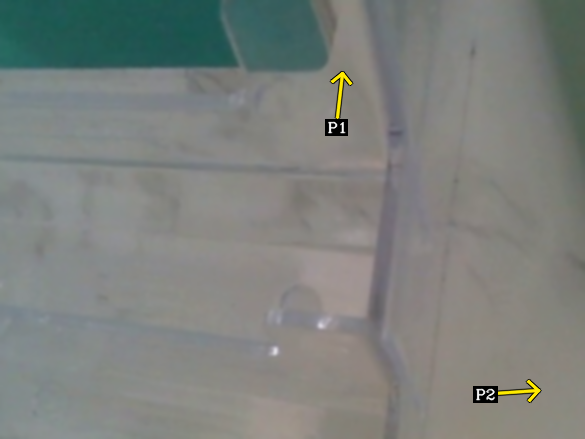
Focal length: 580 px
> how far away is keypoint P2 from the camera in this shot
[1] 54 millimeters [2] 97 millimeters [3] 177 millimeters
[2] 97 millimeters
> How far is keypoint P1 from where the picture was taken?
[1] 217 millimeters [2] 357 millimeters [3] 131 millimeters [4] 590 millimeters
[3] 131 millimeters
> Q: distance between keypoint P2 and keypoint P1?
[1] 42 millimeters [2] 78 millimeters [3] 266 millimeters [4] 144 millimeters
[2] 78 millimeters
